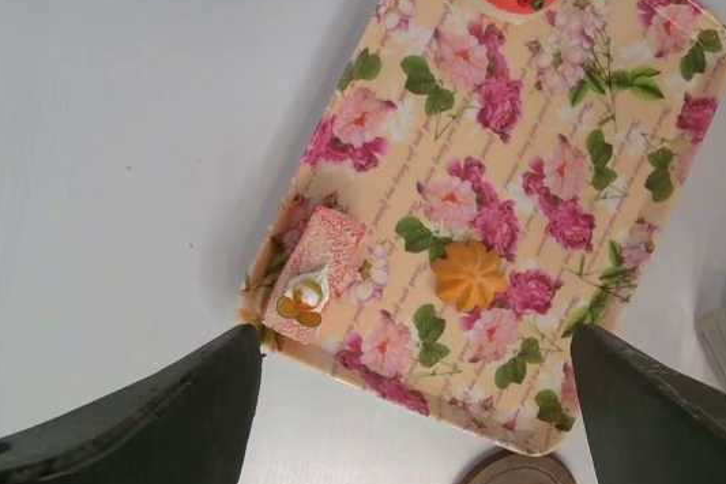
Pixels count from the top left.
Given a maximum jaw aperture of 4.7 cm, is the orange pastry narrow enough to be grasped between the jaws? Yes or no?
Yes.
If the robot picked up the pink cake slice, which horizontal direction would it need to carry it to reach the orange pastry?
Right.
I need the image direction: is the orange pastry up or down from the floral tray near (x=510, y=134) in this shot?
Down.
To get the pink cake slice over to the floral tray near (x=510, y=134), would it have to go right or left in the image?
Right.
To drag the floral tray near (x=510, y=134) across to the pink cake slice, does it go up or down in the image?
Down.
